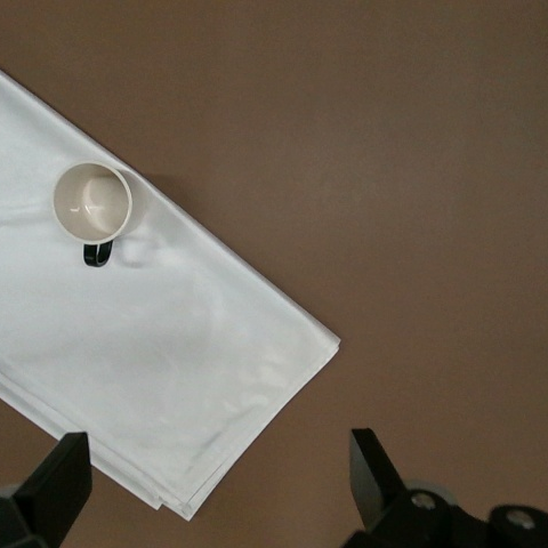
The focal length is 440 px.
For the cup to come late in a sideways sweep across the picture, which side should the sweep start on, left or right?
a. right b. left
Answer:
a. right
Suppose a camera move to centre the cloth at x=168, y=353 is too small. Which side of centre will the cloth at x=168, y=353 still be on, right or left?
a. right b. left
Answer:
b. left
